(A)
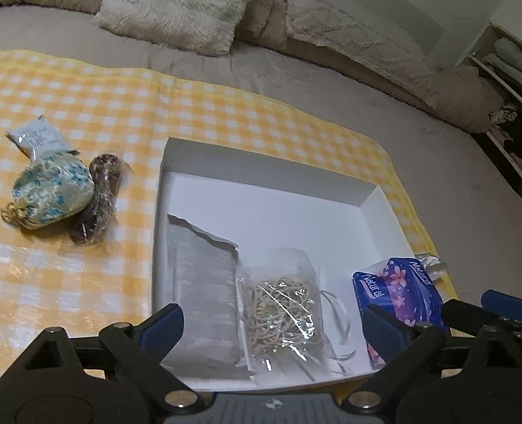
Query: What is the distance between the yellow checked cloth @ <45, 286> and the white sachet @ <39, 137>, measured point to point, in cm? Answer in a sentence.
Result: The yellow checked cloth @ <45, 286> and the white sachet @ <39, 137> sit about 20.3 centimetres from each other.
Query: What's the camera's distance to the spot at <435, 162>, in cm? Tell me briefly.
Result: The depth at the spot at <435, 162> is 80.4 centimetres.
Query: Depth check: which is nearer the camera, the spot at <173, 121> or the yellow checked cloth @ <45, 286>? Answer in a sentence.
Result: Of the spot at <173, 121> and the yellow checked cloth @ <45, 286>, nearest the camera position is the yellow checked cloth @ <45, 286>.
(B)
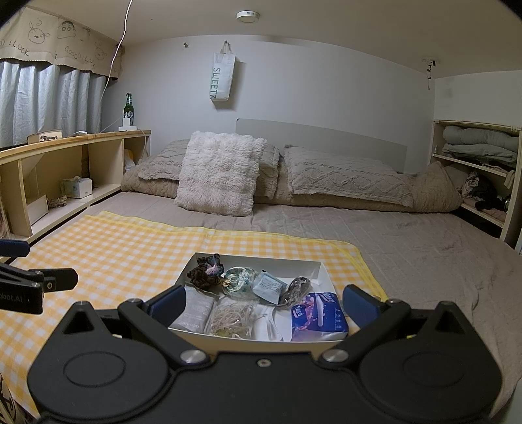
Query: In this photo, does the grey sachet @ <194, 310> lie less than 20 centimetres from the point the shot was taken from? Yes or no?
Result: no
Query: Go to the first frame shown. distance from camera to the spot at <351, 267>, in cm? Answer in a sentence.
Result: Looking through the camera, the spot at <351, 267> is about 38.8 centimetres away.
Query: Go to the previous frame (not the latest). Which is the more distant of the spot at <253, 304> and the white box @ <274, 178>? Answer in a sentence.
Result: Between the spot at <253, 304> and the white box @ <274, 178>, the more distant from the lens is the white box @ <274, 178>.
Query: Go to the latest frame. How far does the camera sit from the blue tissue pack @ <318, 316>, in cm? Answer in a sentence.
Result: The blue tissue pack @ <318, 316> lies at roughly 36.7 centimetres from the camera.
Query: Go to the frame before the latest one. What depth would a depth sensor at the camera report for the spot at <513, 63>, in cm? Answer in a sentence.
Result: Along the camera's viewing axis, the spot at <513, 63> is 103.8 centimetres out.
